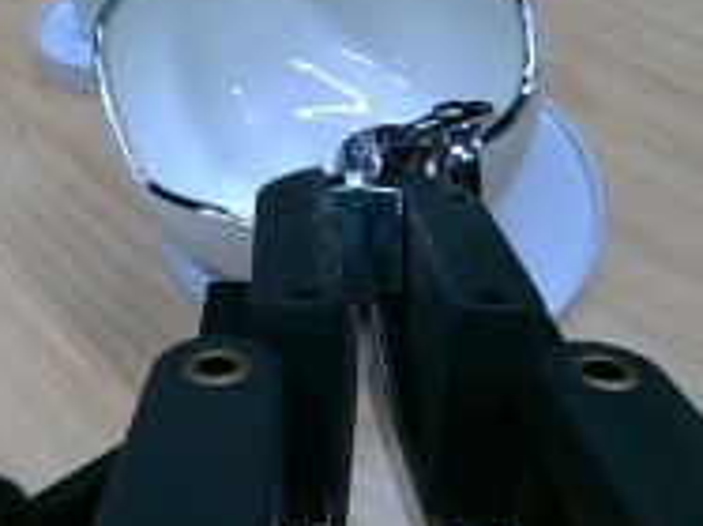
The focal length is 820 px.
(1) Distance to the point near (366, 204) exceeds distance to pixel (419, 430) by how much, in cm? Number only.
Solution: 2.0
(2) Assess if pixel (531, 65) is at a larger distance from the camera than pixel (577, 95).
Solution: No.
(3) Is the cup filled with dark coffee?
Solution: No, the inside of the cup looks white and empty.
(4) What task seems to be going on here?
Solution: Handling a cup on a saucer
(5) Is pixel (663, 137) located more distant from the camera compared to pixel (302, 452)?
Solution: Yes.
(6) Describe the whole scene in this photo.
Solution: A black two-fingered gripper reaches toward a white cup with a shiny silver rim, with shiny metal between and just beyond its fingertips. The cup sits on a white saucer on a light wood-grain surface. Part of another white object shows at the top left.
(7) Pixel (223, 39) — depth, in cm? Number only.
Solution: 28.9
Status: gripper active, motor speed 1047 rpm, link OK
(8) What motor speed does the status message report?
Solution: 1047 rpm
